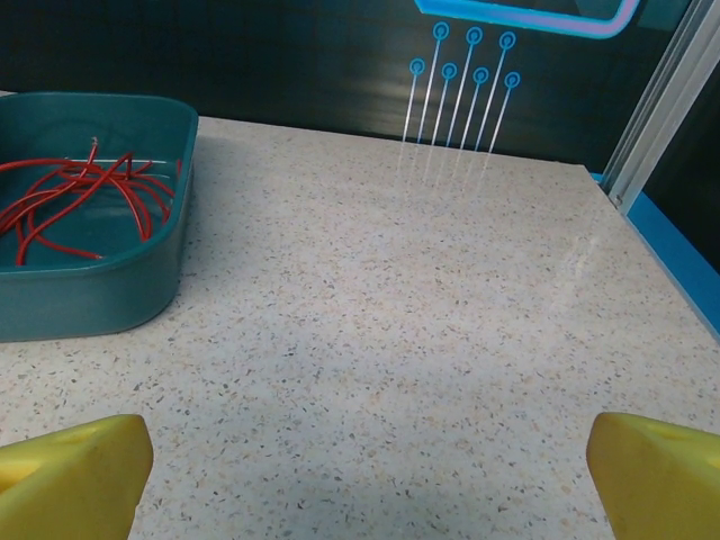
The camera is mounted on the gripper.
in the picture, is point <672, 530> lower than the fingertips yes
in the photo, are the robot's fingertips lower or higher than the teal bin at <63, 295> lower
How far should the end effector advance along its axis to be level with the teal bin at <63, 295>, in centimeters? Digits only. 13
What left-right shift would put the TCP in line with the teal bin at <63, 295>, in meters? left 0.16
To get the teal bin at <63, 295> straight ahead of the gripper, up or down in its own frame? down
